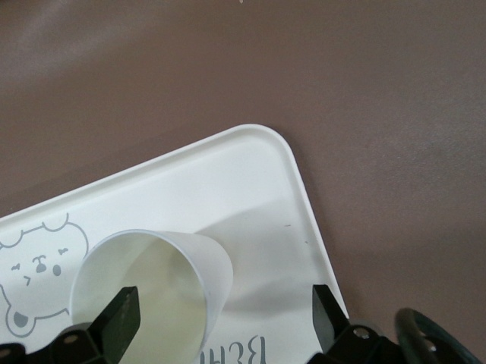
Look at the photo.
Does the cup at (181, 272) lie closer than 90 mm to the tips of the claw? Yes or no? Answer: Yes.
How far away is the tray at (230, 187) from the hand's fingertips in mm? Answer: 81 mm.
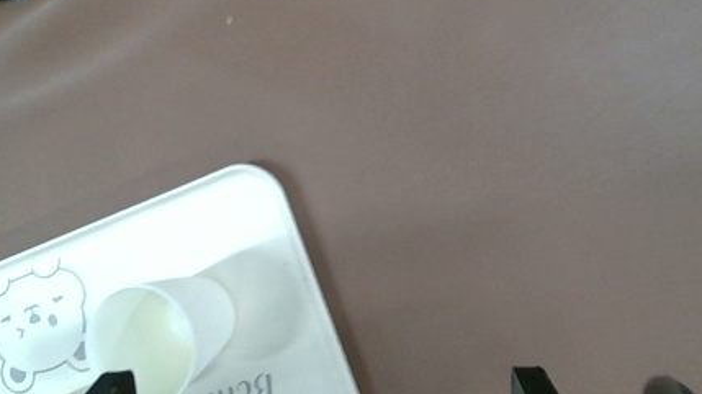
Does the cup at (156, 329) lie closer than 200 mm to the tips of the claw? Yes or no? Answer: No.
